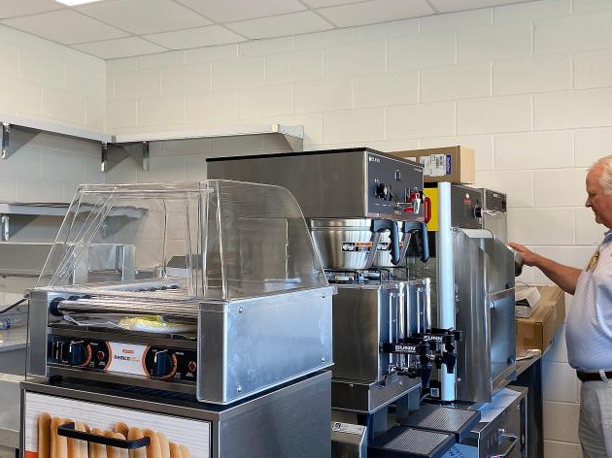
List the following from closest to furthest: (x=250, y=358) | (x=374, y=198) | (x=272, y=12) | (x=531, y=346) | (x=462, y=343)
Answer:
1. (x=250, y=358)
2. (x=374, y=198)
3. (x=462, y=343)
4. (x=531, y=346)
5. (x=272, y=12)

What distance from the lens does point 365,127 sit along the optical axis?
4105 millimetres

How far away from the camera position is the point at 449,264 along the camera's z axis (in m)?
2.32

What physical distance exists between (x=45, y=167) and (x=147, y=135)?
694 millimetres

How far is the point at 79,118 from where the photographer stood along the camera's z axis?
4.67m

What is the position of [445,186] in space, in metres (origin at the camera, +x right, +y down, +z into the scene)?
(0.46, -0.14, 2.36)

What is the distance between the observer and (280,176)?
1992 mm

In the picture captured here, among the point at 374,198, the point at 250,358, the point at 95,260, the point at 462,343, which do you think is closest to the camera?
the point at 250,358

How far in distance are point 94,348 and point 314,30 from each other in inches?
128

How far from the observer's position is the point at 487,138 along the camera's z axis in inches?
150

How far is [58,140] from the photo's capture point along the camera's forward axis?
4478 mm

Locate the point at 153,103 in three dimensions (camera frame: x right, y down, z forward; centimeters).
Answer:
(-103, -85, 472)

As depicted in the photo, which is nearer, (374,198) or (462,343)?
(374,198)

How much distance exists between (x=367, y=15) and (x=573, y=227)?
62.5 inches

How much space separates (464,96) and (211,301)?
9.84ft

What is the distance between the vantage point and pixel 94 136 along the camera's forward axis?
14.4 feet

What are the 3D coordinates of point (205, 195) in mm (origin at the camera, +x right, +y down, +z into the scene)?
(-207, -69, 1440)

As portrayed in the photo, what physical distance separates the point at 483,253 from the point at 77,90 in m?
3.26

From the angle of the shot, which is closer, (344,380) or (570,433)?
(344,380)

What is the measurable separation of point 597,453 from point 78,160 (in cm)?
352

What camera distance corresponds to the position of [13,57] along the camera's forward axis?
4141 mm

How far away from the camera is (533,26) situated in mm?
3726

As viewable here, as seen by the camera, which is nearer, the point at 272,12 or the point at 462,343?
the point at 462,343
